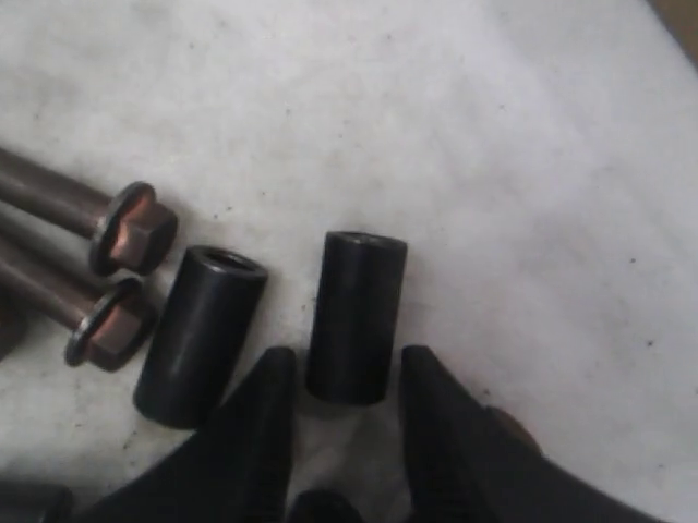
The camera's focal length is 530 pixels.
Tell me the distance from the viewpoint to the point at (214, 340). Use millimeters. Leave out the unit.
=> 110
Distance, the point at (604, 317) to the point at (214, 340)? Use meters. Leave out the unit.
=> 0.093
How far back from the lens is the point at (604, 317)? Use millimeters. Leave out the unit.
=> 131
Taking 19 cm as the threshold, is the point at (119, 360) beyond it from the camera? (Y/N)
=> N
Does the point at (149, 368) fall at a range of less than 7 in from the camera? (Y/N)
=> Y
